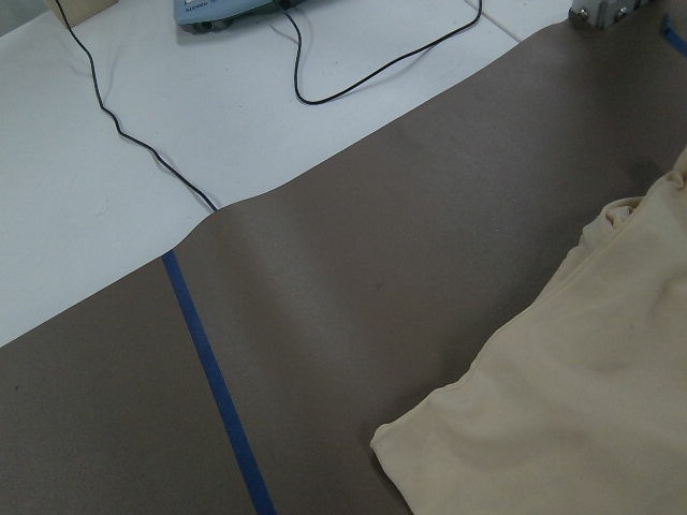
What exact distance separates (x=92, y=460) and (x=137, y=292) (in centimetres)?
11.6

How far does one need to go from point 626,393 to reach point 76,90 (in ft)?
2.420

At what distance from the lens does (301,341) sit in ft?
1.039

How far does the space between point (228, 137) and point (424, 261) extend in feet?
1.128

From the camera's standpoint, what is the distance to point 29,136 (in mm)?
662

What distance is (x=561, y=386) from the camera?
0.257 metres

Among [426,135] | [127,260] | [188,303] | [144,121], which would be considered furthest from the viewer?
[144,121]

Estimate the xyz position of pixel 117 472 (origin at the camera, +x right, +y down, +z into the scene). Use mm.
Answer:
(-138, 130, 304)

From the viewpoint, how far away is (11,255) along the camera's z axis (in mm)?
563

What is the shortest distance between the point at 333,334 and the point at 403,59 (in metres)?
0.388

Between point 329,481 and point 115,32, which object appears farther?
point 115,32

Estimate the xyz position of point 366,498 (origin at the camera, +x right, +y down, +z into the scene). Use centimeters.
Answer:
(1.2, 12.7, 26.5)

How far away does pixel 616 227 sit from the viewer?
0.286m

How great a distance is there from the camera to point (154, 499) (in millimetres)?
291

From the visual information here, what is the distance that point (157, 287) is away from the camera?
0.364 meters

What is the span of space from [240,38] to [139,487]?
56.3cm

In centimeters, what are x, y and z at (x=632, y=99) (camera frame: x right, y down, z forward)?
(20.1, -11.2, 34.7)

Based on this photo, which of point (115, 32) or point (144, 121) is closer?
point (144, 121)

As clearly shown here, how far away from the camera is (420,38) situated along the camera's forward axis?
0.585 m

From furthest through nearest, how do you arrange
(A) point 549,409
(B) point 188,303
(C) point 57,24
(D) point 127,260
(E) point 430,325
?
(C) point 57,24 > (D) point 127,260 > (B) point 188,303 > (E) point 430,325 > (A) point 549,409

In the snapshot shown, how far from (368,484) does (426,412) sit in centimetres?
4.9

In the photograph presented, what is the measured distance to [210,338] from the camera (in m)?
0.333
